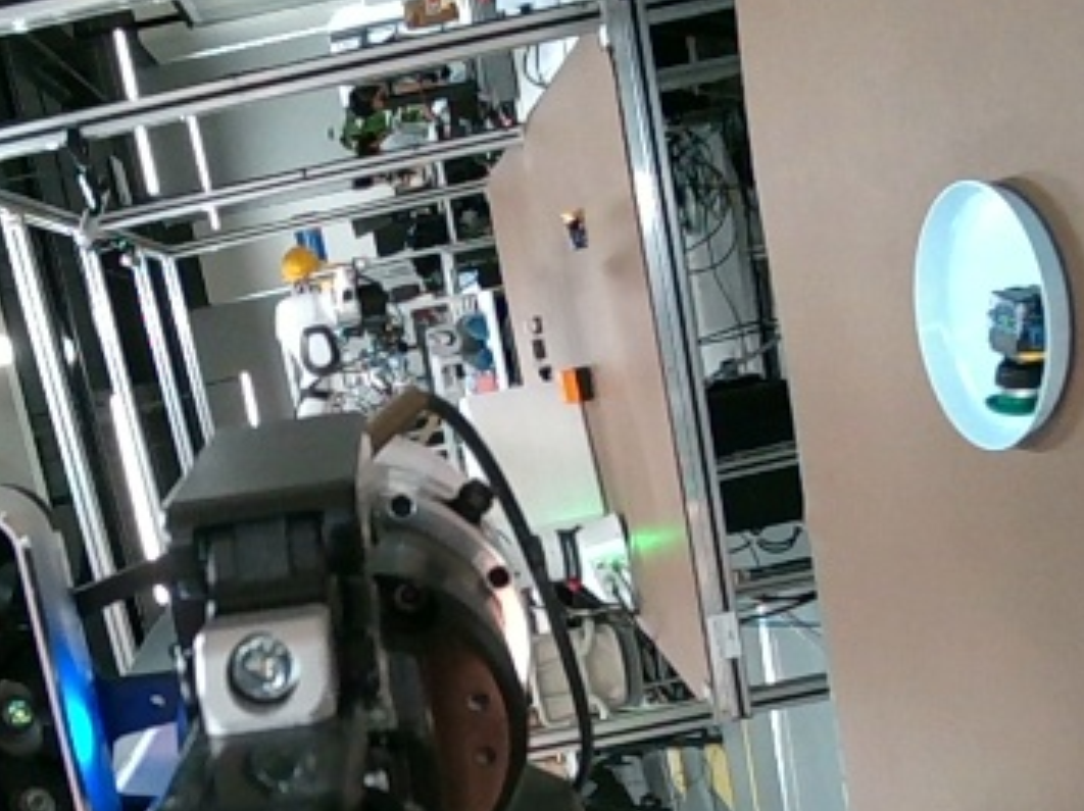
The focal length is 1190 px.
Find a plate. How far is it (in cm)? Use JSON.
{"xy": [984, 240], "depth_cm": 78.8}
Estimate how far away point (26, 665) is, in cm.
27.0
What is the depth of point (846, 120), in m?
1.008
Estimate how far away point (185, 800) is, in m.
0.153
